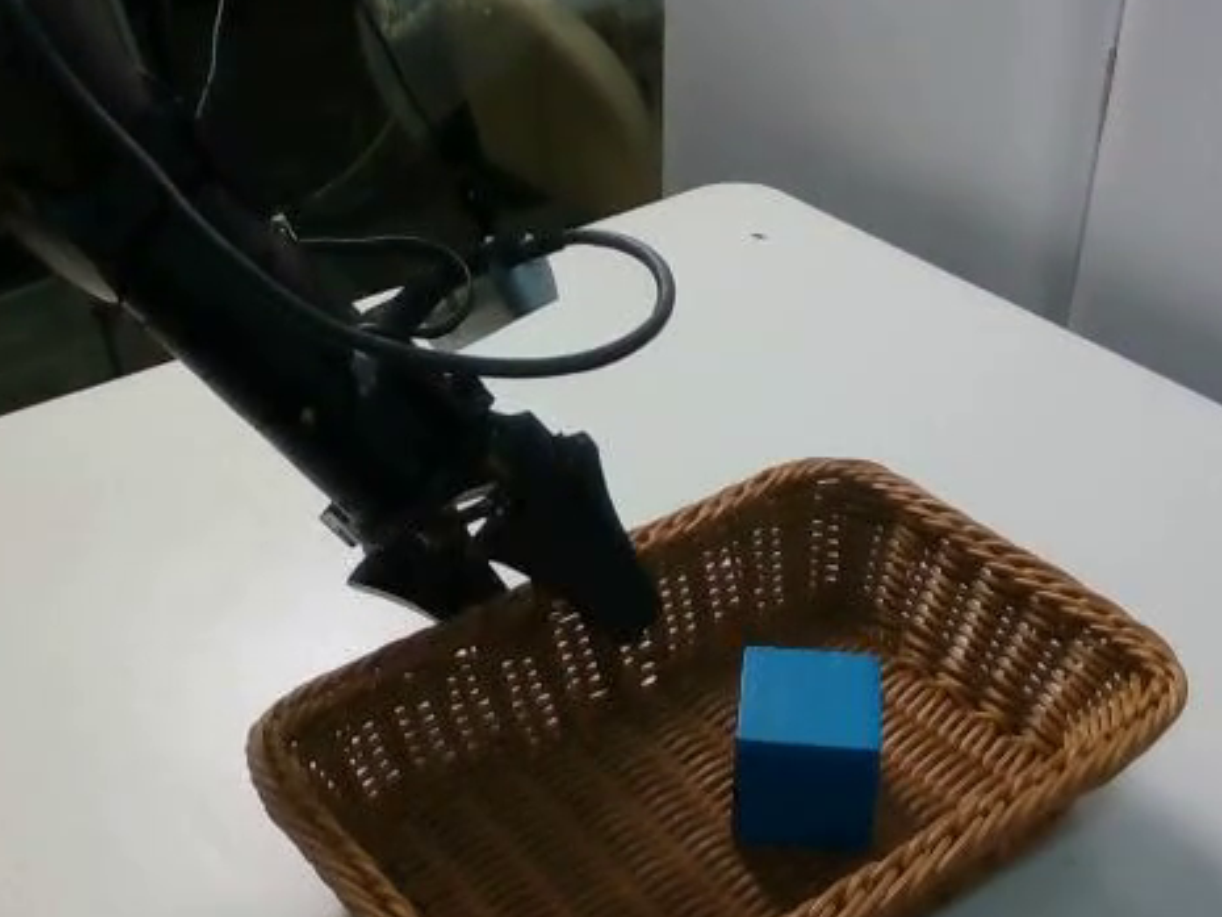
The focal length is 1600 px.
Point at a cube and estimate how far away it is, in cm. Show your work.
Location: (808, 739)
Edge pixels: (806, 846), (812, 649)
Apparent size = √((812 - 806)² + (846 - 649)²) = 197 px
True size ≈ 7.1 cm
Distance = focal length · true size / apparent size = 1600 · 7.1 / 197 = 57.7 cm
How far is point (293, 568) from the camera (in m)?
0.747
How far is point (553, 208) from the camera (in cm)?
238.1
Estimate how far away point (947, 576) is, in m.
0.640
